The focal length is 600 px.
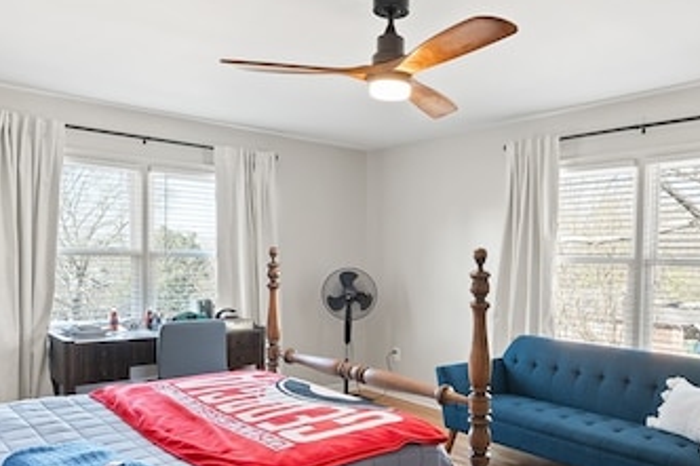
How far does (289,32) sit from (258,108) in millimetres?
1581

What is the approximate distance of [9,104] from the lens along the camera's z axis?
4.18 meters

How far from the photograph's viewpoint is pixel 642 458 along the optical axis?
265cm

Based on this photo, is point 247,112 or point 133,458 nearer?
point 133,458

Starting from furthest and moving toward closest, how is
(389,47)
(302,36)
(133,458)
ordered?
(302,36) → (389,47) → (133,458)

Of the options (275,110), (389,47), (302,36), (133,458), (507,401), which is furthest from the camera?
(275,110)

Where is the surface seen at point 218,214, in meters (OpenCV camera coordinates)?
(-1.00, -0.13, 4.94)

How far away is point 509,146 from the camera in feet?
14.4

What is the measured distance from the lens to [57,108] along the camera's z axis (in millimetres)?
4341

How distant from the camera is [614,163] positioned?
3.82 m

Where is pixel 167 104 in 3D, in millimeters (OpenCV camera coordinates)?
(-1220, -866, 4455)

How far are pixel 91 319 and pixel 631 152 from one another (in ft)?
12.6

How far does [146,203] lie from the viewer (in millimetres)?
4674

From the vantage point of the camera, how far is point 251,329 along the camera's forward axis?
4.54m

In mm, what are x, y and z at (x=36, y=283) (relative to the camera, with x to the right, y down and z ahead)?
(-1950, 346, 4111)

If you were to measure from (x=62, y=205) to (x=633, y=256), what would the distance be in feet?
12.5

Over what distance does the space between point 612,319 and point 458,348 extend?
4.69 ft

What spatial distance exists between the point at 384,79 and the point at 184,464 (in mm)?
1585

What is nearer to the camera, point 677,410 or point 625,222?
point 677,410

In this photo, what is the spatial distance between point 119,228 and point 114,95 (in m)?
0.92

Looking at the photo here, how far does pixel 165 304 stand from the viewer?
15.5 feet

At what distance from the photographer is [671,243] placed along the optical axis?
3.50 m

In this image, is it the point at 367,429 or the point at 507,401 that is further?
the point at 507,401
